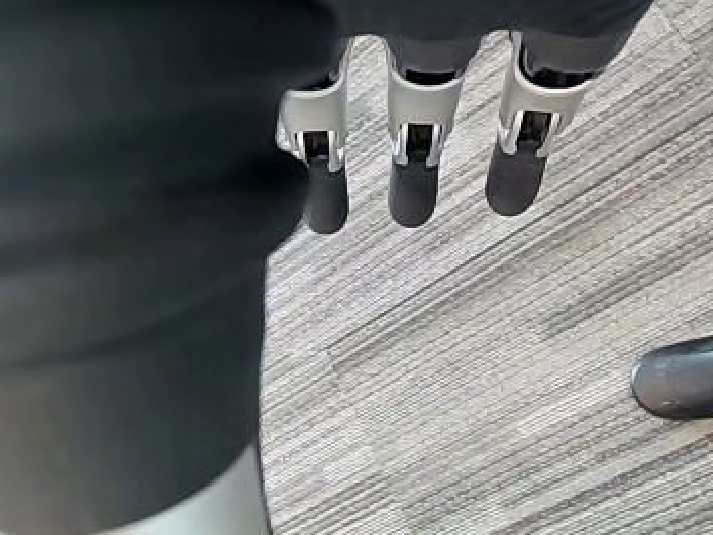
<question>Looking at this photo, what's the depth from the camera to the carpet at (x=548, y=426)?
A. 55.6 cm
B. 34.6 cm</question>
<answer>A.</answer>
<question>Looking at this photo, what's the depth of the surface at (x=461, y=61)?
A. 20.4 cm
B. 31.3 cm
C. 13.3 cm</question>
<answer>C.</answer>
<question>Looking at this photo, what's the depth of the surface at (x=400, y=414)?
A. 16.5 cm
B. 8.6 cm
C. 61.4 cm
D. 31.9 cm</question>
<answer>C.</answer>
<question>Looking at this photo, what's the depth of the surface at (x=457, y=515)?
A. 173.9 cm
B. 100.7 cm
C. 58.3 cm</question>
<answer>C.</answer>
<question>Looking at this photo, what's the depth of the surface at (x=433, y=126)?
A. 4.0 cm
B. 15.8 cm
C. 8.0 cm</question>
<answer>B.</answer>
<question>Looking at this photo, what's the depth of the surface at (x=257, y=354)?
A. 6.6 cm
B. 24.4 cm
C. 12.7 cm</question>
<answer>A.</answer>
